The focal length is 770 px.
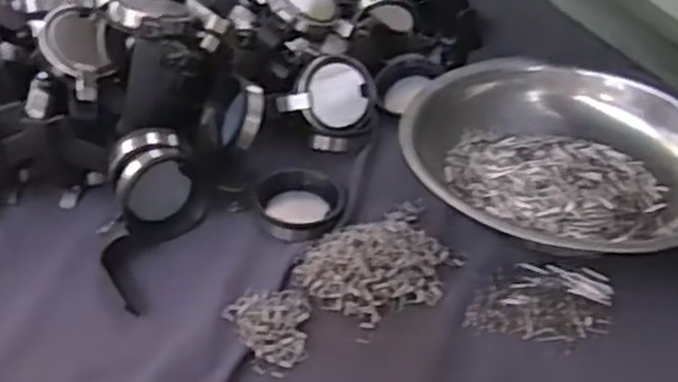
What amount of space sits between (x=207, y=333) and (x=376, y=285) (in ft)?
0.398

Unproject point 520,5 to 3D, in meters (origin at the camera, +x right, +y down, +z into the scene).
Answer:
(0.216, -0.220, 0.927)

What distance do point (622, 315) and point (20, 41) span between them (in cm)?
54.2

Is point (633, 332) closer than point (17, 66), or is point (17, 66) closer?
point (633, 332)

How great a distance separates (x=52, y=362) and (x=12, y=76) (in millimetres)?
301

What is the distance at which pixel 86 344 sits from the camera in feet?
1.684

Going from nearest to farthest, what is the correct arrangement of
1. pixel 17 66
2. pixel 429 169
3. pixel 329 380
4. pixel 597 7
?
pixel 329 380, pixel 429 169, pixel 17 66, pixel 597 7

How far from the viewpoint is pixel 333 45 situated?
75.2 centimetres

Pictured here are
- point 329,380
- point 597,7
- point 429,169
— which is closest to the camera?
point 329,380

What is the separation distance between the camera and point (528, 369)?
503 millimetres

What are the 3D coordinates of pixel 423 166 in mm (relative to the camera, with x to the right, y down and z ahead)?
(66, -19, 603)

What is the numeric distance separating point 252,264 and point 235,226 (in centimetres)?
4.8

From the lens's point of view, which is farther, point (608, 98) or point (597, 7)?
point (597, 7)

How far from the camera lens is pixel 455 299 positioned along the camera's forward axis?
0.551 meters

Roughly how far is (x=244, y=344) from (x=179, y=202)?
0.495 feet

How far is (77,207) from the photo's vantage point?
2.050 feet

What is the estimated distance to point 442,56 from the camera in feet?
2.416

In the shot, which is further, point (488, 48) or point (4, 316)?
point (488, 48)

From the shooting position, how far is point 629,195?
62.8 centimetres

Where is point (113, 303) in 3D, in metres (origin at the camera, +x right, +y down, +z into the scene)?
(-0.161, 0.080, 0.540)

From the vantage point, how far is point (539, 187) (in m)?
0.634

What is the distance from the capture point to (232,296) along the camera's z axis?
1.802 feet

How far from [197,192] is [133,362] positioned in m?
0.164
